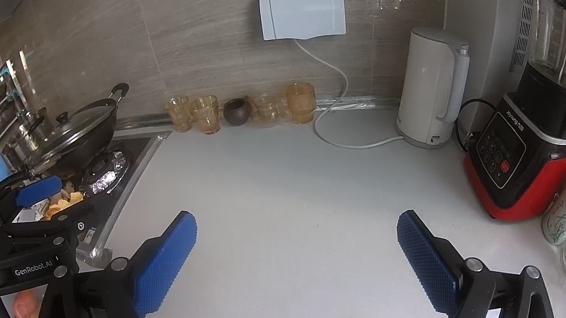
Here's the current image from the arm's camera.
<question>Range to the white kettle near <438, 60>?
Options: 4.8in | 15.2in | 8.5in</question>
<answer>15.2in</answer>
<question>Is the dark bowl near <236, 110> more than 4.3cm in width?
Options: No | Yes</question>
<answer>Yes</answer>
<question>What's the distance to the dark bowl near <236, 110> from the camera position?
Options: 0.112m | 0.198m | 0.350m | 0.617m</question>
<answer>0.617m</answer>
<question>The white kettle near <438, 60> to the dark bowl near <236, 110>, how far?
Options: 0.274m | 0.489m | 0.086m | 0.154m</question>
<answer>0.489m</answer>
